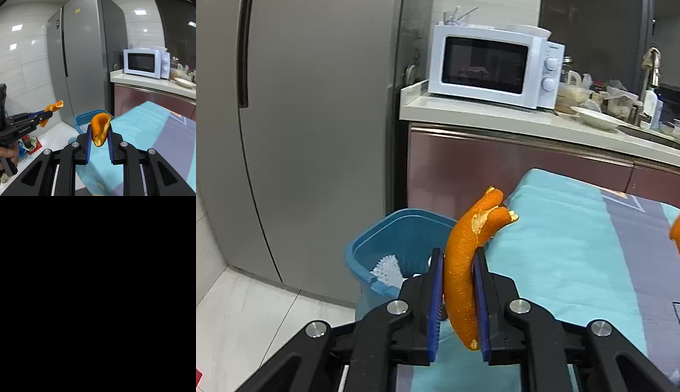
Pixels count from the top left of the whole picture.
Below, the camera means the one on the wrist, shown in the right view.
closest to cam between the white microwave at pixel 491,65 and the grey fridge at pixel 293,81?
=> the grey fridge
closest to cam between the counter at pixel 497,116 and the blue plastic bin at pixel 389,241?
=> the blue plastic bin
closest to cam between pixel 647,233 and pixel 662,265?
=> pixel 662,265
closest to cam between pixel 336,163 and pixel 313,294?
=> pixel 336,163
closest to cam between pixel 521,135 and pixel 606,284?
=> pixel 606,284
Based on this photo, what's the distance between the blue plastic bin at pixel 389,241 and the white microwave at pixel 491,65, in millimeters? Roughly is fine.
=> around 682 mm
